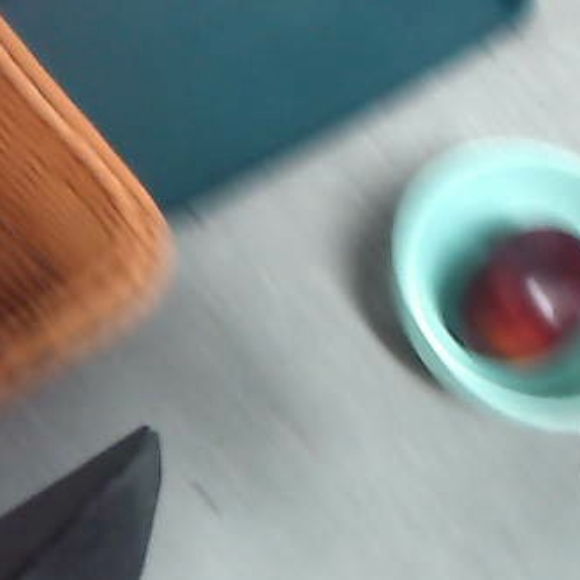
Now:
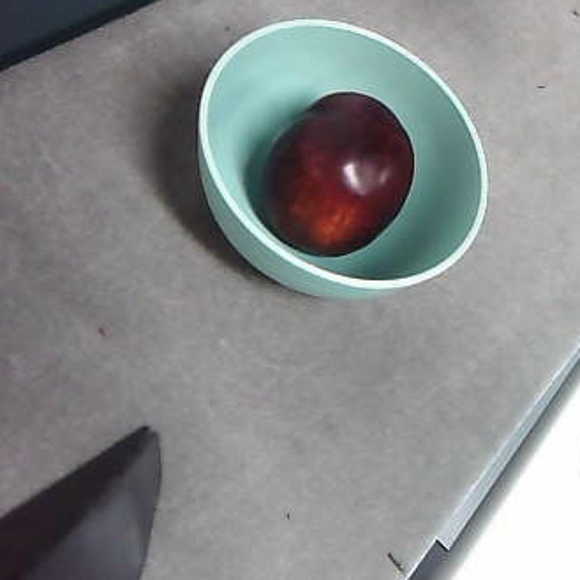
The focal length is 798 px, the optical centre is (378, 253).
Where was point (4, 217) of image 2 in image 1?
[224, 328]
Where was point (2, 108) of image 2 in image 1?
[226, 227]
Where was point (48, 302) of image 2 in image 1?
[258, 408]
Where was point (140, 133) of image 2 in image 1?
[341, 247]
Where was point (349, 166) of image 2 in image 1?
[539, 292]
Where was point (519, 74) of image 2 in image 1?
out of view
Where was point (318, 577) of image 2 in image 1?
out of view
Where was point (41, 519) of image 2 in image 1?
on the gripper
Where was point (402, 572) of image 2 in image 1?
out of view
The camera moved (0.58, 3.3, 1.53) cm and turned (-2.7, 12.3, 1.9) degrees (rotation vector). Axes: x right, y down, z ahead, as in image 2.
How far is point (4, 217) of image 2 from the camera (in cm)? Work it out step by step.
Match in image 1: (224, 328)
Lens distortion: small
With the camera's turn undone = (224, 328) rotated by (2.7, -12.3, -1.9) degrees = (39, 302)
Parallax in y = 302 - 217 = 85 px
Pixels from centre = 302 - 253 = 49 px
Depth = (focal length · move down - pixels from centre · move ahead) / parallax = (798 · 3.3 - 49 · 1.53) / 85 = (2633.4 - 74.97) / 85 = 2558.43 / 85 = 30.1 cm
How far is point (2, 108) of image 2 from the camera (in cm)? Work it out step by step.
Match in image 1: (226, 227)
Lens distortion: small
With the camera's turn undone = (226, 227) rotated by (2.7, -12.3, -1.9) degrees = (36, 194)
Parallax in y = 194 - 108 = 86 px
Pixels from centre = 194 - 253 = -59 px
Depth = (focal length · move down - pixels from centre · move ahead) / parallax = (798 · 3.3 - (-59) · 1.53) / 86 = (2633.4 - (-90.27)) / 86 = 2723.67 / 86 = 31.7 cm
